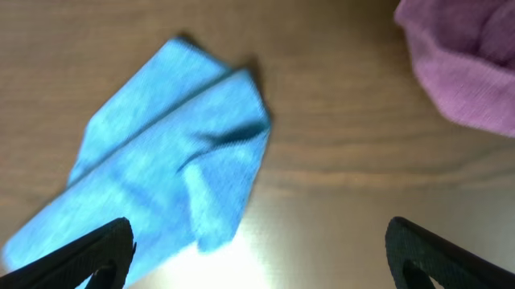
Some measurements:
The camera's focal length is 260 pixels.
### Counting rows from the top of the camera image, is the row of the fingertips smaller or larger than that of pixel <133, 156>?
larger

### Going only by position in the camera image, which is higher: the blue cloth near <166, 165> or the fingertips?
the blue cloth near <166, 165>

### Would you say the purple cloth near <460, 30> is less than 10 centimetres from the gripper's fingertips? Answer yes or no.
no

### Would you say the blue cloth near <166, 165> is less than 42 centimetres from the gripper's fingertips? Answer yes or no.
yes

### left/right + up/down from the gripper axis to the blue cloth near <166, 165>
left: 8.5 centimetres, down: 5.2 centimetres

